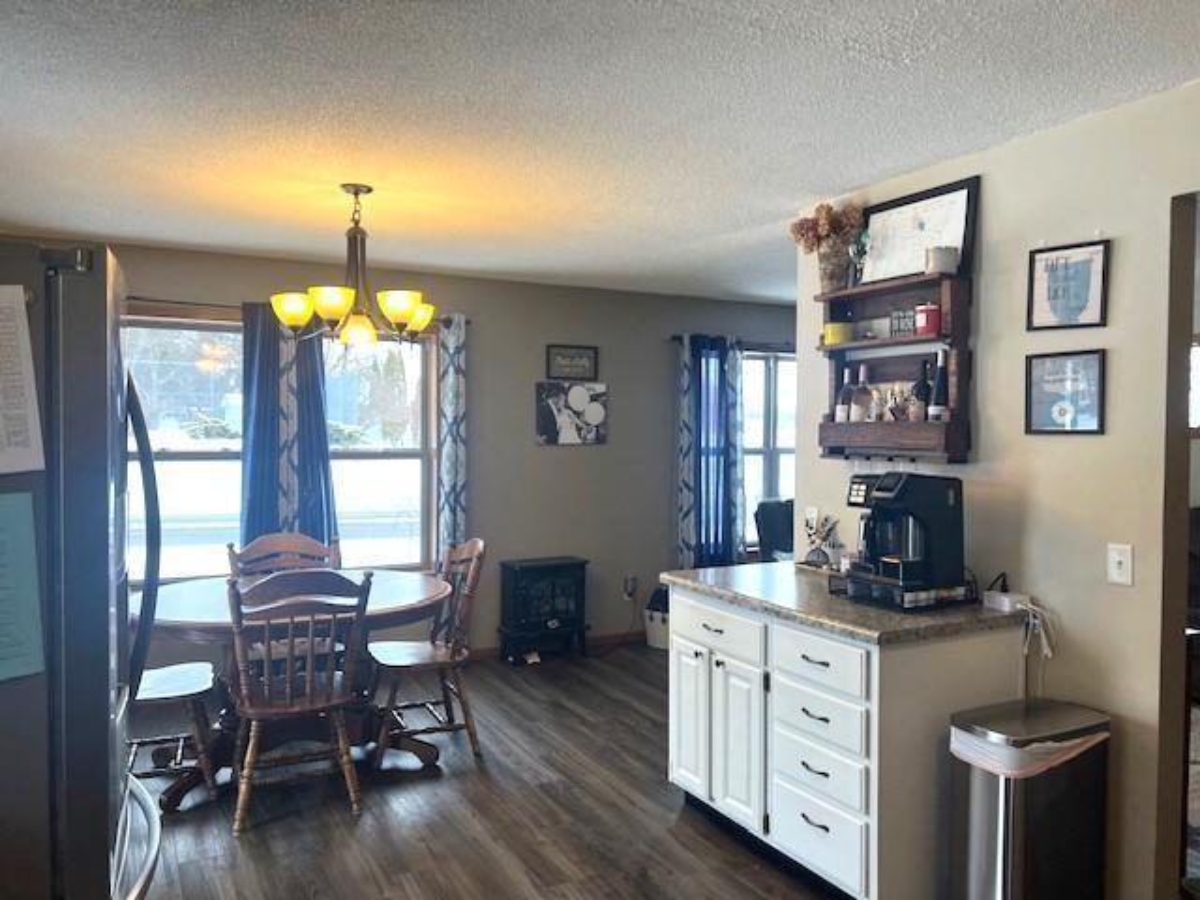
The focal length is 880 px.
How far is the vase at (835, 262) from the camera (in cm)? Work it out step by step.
Edge pixels: (831, 237), (837, 291)
Physical span ≈ 20.8 cm
Span in pixels = sqrt((837 - 831)^2 + (291 - 237)^2) = 54 px
Depth = focal length * physical span / span in pixels = 880 * 20.8 / 54 = 339.0 cm
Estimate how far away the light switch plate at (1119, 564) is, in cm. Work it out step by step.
Edge pixels: (1119, 543), (1119, 585)
Physical span ≈ 12.3 cm
Span in pixels = 585 - 543 = 42 px
Depth = focal length * physical span / span in pixels = 880 * 12.3 / 42 = 257.7 cm
